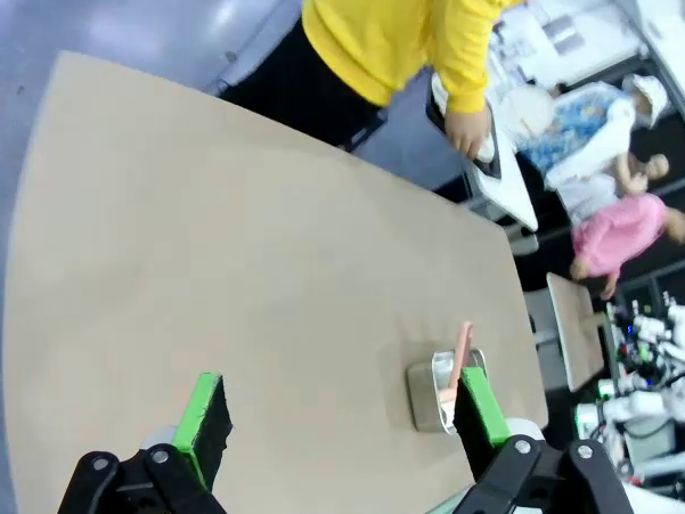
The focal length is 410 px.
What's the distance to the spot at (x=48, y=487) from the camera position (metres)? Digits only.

0.229

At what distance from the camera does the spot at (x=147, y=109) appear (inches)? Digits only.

16.5

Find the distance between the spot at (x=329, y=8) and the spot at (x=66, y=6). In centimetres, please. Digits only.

123.8

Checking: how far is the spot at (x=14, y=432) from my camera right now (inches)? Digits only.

9.0

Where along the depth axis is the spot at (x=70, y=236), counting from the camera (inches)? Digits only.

12.5

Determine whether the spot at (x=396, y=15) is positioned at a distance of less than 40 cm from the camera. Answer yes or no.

No

